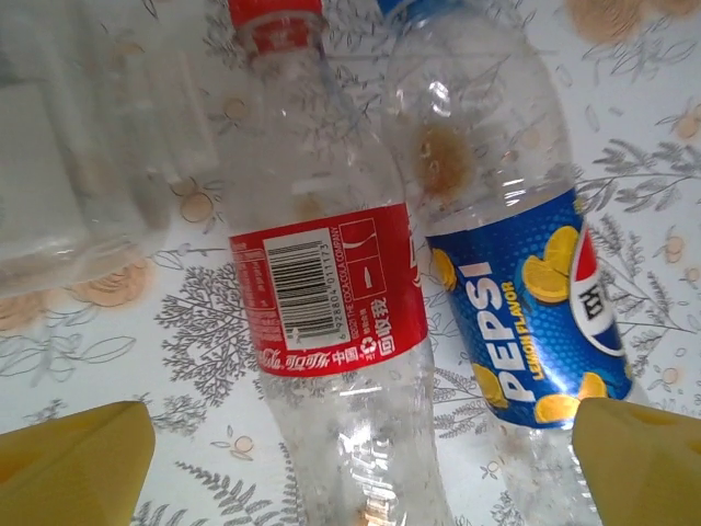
**Question:** Is it more than 10 inches from the camera to the Pepsi bottle seen at <526, 318>?
**Answer:** No

**Question:** dist the spot at pixel <96, 478> to the Pepsi bottle seen at <526, 318>, in inches? Digits only.
**Answer:** 4.9

**Question:** Of the spot at pixel <366, 308> and the spot at pixel <477, 329>, which has the smaller depth?
**Answer:** spot at pixel <366, 308>

**Question:** Range to the spot at pixel <300, 224>, in inches? Digits only.
**Answer:** 4.7

**Question:** Tell me the distance from the viewpoint to the red-label bottle seen at <330, 289>. Give it in inches. Digits only.
**Answer:** 4.8

**Question:** Give the depth of the spot at pixel <282, 424> relative to the camera. Give it in inches. Digits only.
**Answer:** 7.0

**Question:** What's the z-distance of the spot at pixel <673, 214> from the camera, in inches? Digits only.
**Answer:** 8.5

